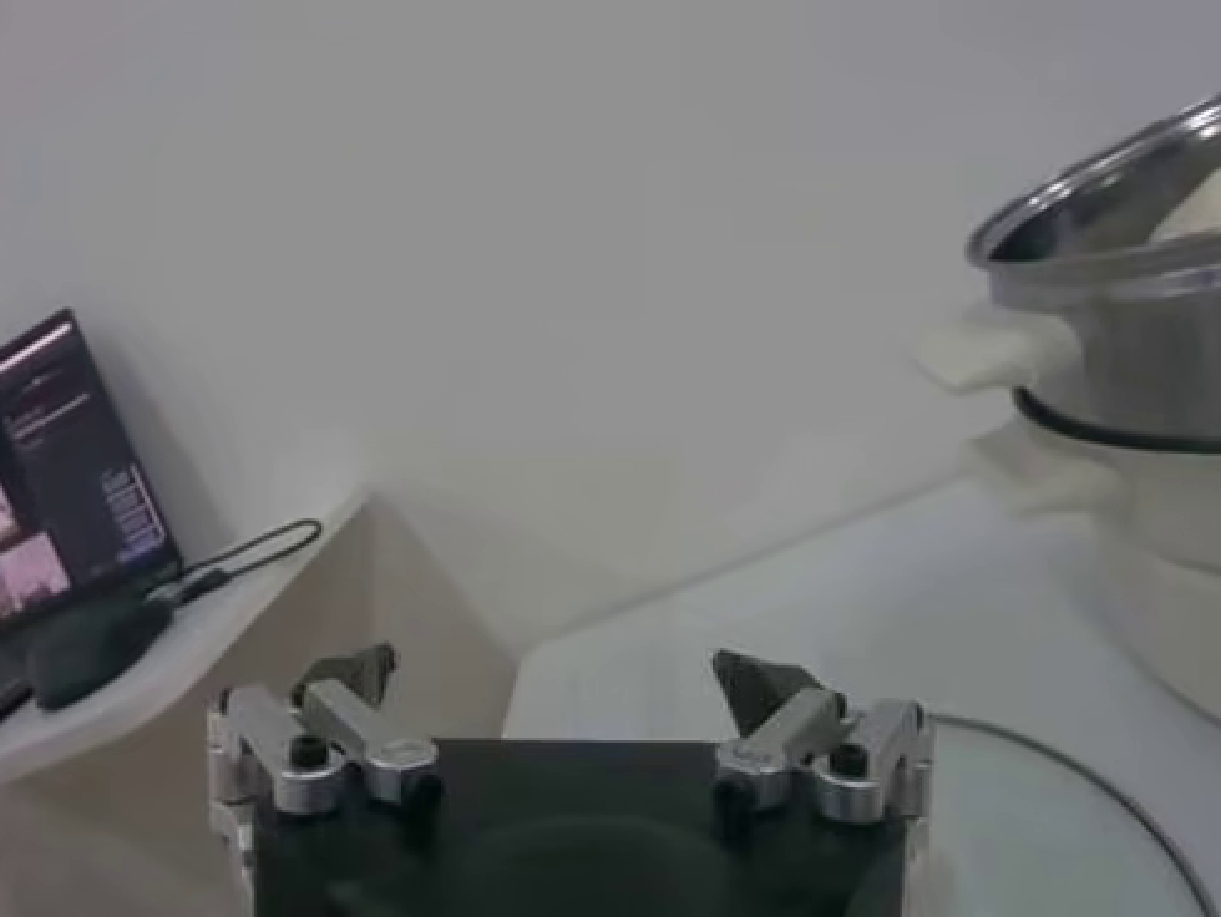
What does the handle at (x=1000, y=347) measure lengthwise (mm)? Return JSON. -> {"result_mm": 63}
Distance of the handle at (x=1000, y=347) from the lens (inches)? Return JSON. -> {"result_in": 12.4}
